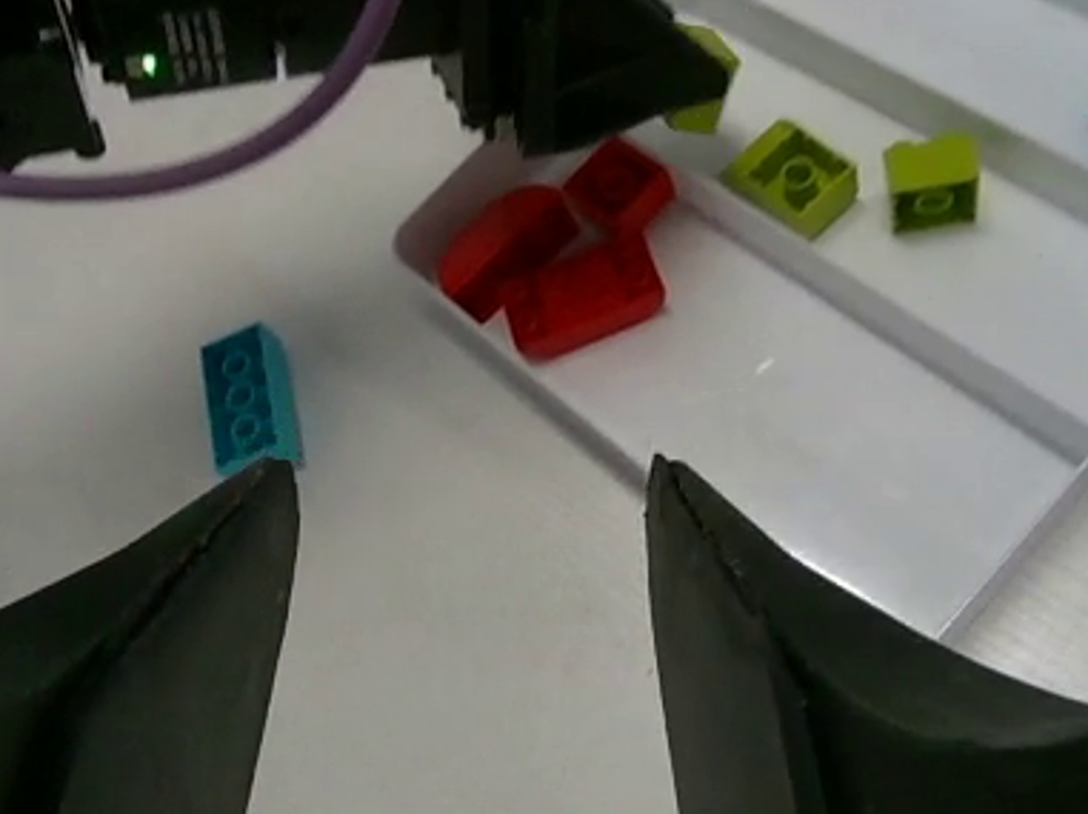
Which direction in the image, down or up, should the cyan lego located at [252, 418] be moved toward the yellow-green brick located at [786, 172]?
Up.
Keeping the cyan lego located at [252, 418] where it is, which way must the tray located at [906, 401] be moved to reach it, right or left?
Left.
In the picture, would the yellow-green brick located at [786, 172] be moved right or left to get to the cyan lego located at [252, 418]?
Left.
Is the yellow-green brick located at [786, 172] wider than what fits between fingers that open to 2 centimetres? Answer yes or no.
Yes.
With respect to the picture, does the tray located at [906, 401] head down or up to reach the yellow-green brick located at [786, 172]?
Up.
